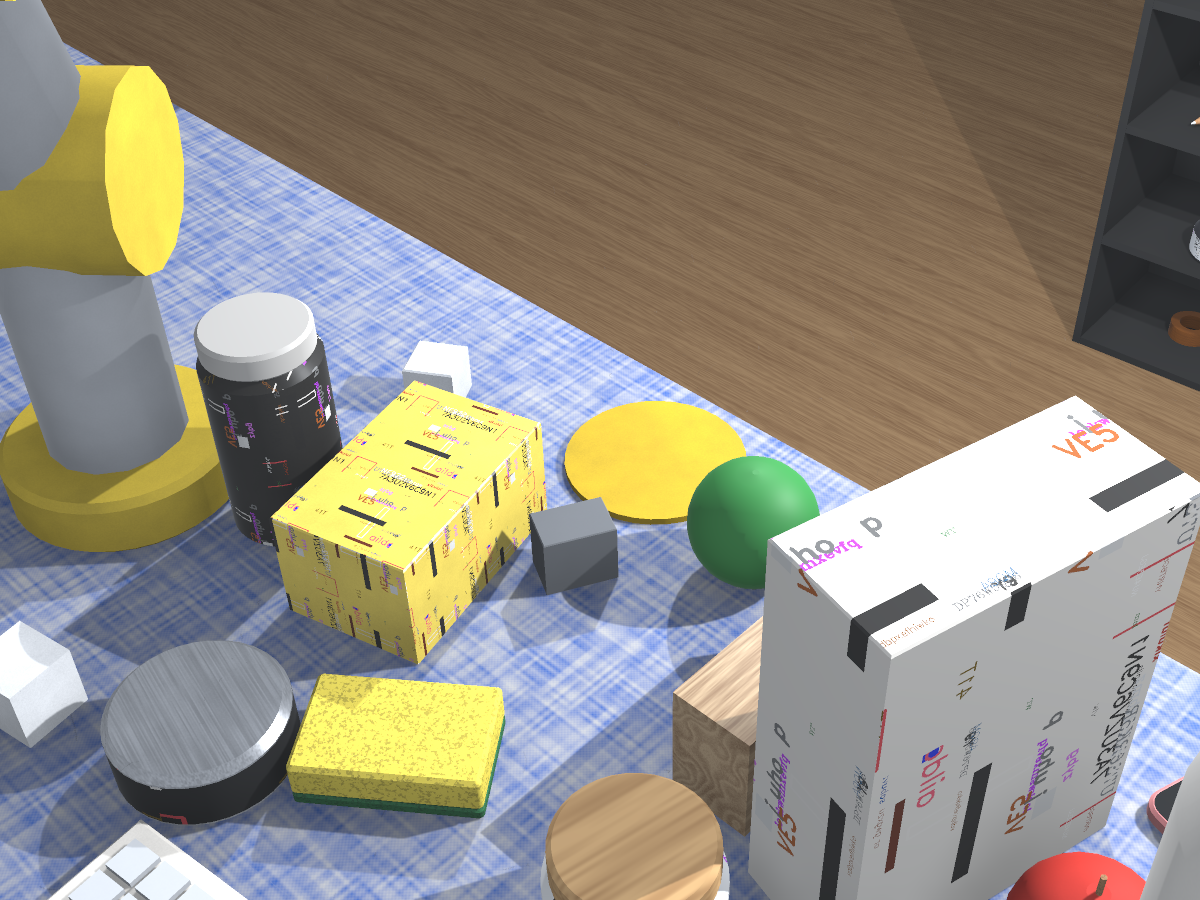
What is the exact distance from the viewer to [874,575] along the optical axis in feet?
1.618

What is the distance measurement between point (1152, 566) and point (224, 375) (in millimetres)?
429

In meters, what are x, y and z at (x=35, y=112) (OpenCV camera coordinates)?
(-0.244, -0.146, 0.647)

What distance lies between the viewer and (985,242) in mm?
2156

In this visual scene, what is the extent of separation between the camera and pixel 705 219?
2.226m

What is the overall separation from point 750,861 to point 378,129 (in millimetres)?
2017

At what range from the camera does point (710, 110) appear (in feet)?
8.157

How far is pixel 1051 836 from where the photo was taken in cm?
62.0

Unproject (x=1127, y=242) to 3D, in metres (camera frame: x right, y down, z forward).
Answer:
(0.651, -0.256, 1.847)

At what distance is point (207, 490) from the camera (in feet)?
2.630

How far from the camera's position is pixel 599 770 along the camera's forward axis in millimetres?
678

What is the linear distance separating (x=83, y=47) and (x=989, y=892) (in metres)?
2.567

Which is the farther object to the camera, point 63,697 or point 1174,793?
point 63,697

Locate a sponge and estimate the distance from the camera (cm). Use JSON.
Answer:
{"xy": [398, 745], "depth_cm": 66.1}

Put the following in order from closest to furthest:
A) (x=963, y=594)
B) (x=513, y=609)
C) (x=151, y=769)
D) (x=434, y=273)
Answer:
(x=963, y=594) < (x=151, y=769) < (x=513, y=609) < (x=434, y=273)

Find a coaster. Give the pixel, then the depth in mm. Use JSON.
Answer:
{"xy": [648, 458], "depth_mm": 837}

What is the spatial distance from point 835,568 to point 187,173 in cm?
75.9

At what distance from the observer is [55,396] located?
2.498ft

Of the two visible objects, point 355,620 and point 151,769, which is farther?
point 355,620
